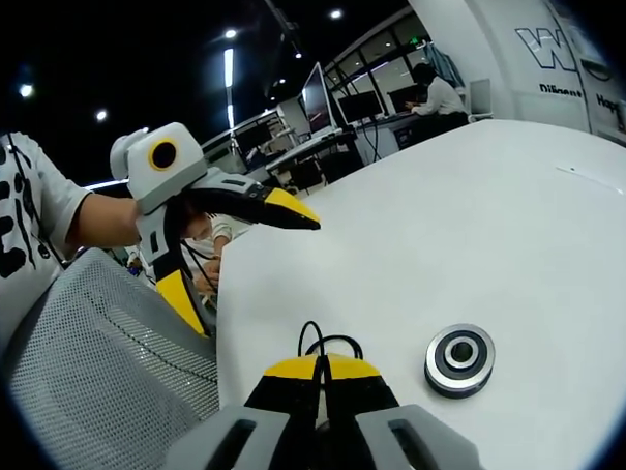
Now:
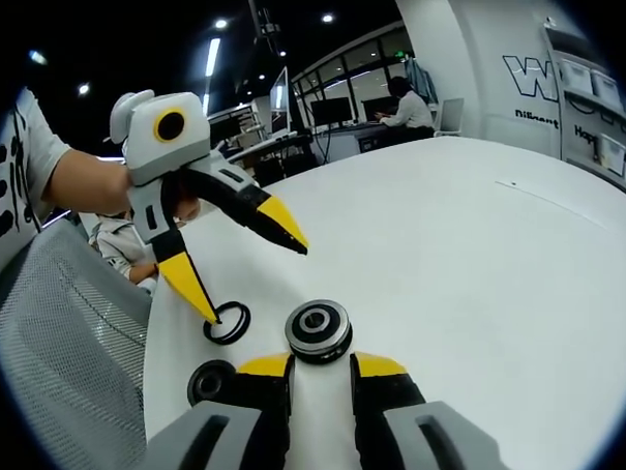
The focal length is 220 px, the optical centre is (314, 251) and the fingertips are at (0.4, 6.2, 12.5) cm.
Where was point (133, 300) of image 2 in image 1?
[182, 329]
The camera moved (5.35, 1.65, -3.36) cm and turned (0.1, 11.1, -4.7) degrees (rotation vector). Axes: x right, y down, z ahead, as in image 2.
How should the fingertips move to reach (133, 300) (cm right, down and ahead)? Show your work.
Same point in image 1: (182, 329)
Lens distortion: too large to triangulate
Depth: about 21.8 cm
Right of the camera: about -24.7 cm
Down from the camera: about 6.8 cm
From the fingertips = (right, down, depth) - fingertips = (-24.7, 6.8, 21.8) - (0.4, 6.2, 12.5) = (-25.1, 0.6, 9.3) cm
If I closed now, would that point be between the fingertips? no
